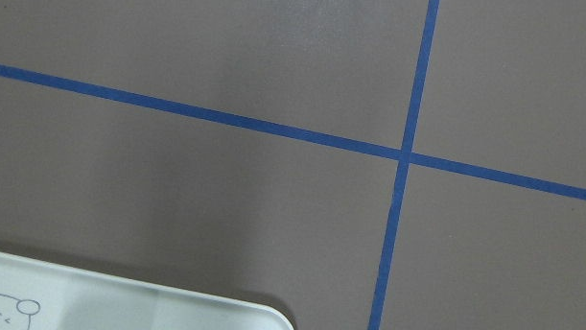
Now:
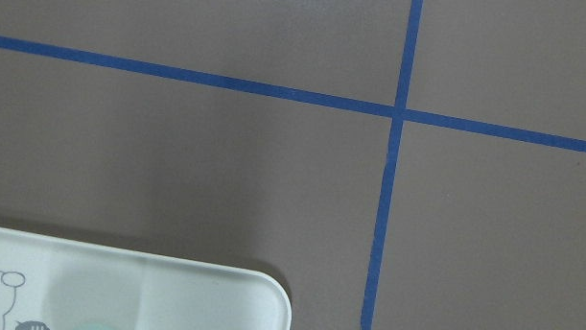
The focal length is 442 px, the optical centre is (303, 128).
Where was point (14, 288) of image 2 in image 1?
[29, 316]
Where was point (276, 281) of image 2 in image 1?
[284, 316]
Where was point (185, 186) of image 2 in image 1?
[198, 221]
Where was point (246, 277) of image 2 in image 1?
[254, 311]
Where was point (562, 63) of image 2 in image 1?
[560, 114]
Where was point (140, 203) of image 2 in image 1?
[154, 236]
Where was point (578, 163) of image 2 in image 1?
[574, 209]
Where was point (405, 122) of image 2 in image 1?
[411, 165]
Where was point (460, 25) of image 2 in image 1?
[465, 74]
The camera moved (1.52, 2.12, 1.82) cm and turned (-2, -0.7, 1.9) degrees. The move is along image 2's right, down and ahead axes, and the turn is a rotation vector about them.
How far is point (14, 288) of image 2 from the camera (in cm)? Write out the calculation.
Same point in image 1: (29, 316)
Lens distortion: small
Corrected for the turn = (29, 316) rotated by (2, 0.7, -1.9) degrees = (46, 305)
Disparity in x = 46 − 14 = 32 px
Pixels from centre = 46 − 303 = -257 px
Depth = (focal length × move right − pixels from centre × move ahead) ÷ disparity = (442 × 1.52 − (-257) × 1.82) ÷ 32 = (671.84 − (-467.74)) ÷ 32 = 1139.58 ÷ 32 = 35.6 cm
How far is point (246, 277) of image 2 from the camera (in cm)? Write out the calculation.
Same point in image 1: (254, 311)
Lens distortion: small
Corrected for the turn = (254, 311) rotated by (2, 0.7, -1.9) degrees = (266, 294)
Disparity in x = 266 − 246 = 20 px
Pixels from centre = 266 − 303 = -37 px
Depth = (focal length × move right − pixels from centre × move ahead) ÷ disparity = (442 × 1.52 − (-37) × 1.82) ÷ 20 = (671.84 − (-67.34)) ÷ 20 = 739.18 ÷ 20 = 37.0 cm
